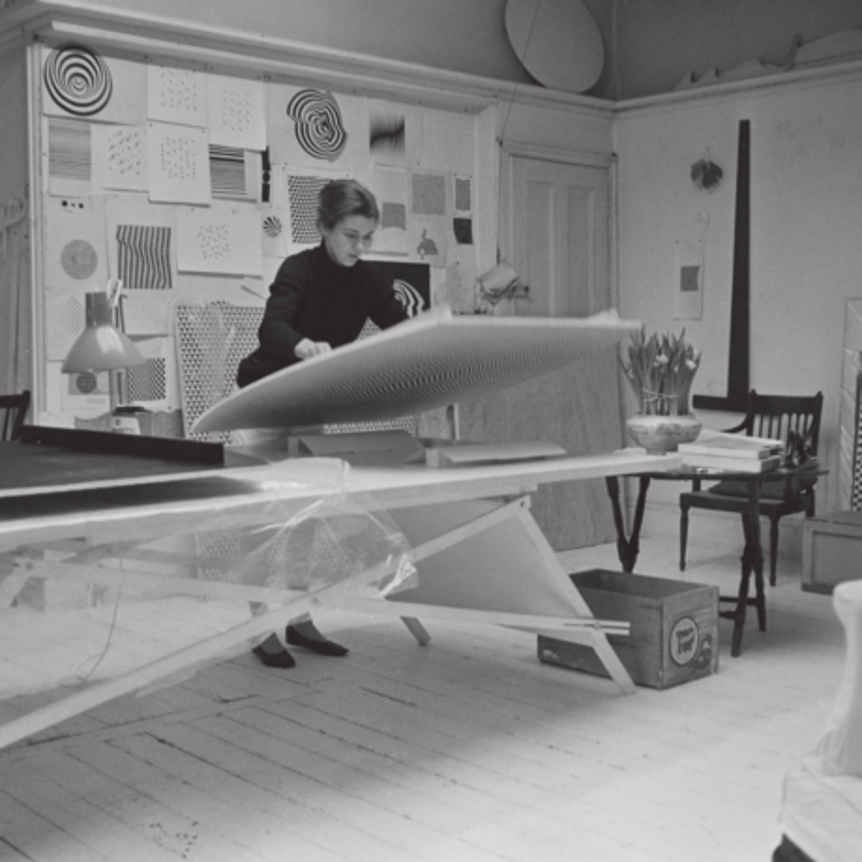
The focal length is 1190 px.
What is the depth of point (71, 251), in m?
4.734
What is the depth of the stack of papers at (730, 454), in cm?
414.1
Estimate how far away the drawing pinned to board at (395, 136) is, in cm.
577.0
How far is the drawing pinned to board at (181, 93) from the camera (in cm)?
496.1
